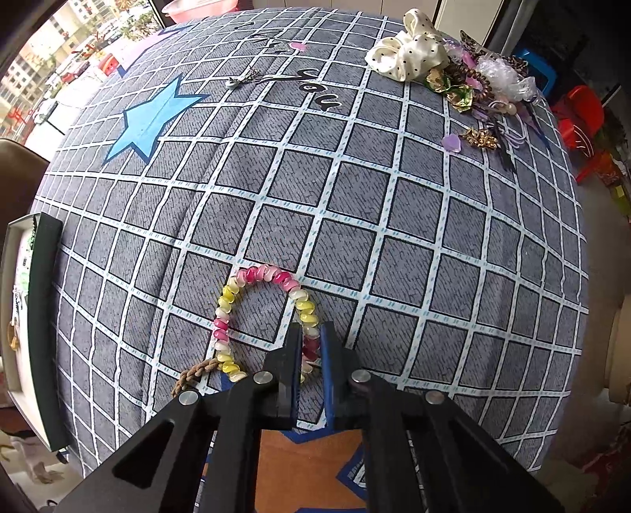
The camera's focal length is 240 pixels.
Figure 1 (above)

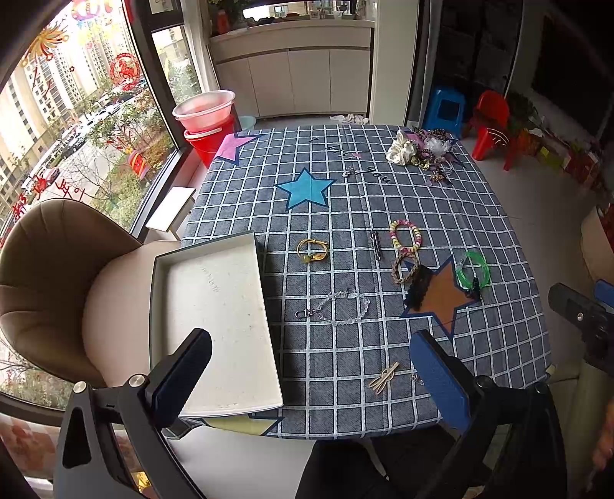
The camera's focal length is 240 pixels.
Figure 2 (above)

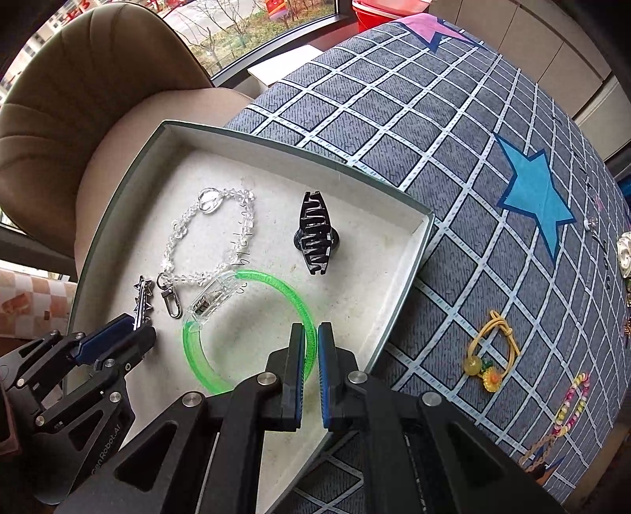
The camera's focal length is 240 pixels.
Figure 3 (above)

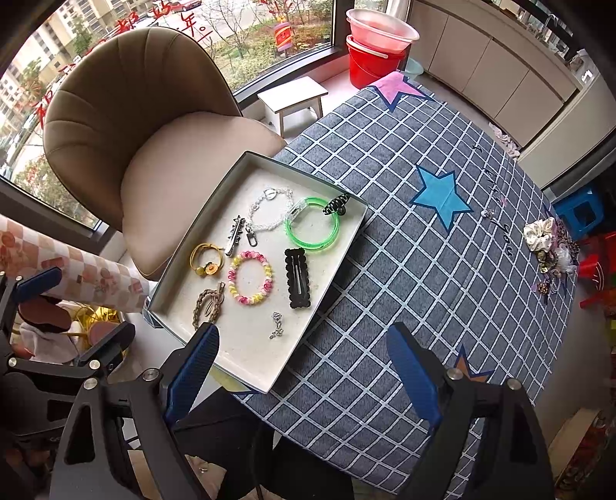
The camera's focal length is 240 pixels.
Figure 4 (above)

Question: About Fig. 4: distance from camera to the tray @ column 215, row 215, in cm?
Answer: I'd say 35.1 centimetres.

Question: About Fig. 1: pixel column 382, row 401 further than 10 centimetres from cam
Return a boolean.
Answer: false

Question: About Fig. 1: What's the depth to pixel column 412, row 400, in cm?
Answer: Around 6.6 centimetres.

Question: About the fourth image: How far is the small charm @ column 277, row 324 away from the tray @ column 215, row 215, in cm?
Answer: They're about 19.2 centimetres apart.

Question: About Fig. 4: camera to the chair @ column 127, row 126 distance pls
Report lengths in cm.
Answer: Approximately 47.1 centimetres.

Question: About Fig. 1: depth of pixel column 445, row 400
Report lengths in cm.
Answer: It's 6.0 centimetres away.

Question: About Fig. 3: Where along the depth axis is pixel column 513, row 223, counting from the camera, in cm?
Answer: Depth: 14.3 centimetres.

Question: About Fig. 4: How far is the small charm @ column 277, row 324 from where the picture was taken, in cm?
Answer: That's 31.3 centimetres.

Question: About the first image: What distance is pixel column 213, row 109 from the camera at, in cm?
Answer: The depth is 17.3 centimetres.

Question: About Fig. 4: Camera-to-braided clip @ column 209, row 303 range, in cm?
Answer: 32.2 centimetres.

